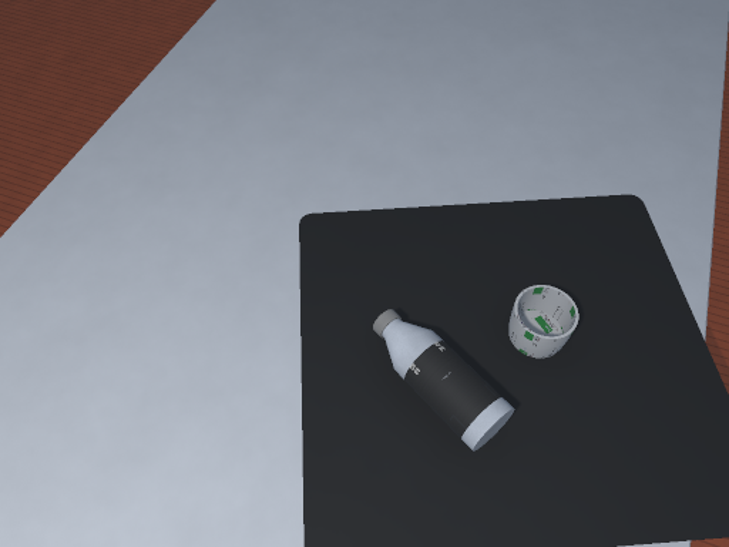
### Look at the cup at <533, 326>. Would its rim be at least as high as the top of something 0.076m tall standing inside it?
No.

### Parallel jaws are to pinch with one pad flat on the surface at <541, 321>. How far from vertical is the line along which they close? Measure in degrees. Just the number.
1

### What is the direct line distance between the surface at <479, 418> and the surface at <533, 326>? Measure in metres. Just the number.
0.156

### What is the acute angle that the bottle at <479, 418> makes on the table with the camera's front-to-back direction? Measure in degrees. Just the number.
40

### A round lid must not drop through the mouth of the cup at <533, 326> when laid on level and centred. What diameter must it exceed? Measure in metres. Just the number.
0.060

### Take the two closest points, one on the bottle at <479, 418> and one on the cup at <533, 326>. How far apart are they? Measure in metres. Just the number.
0.067

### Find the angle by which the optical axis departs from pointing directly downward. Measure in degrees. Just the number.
34

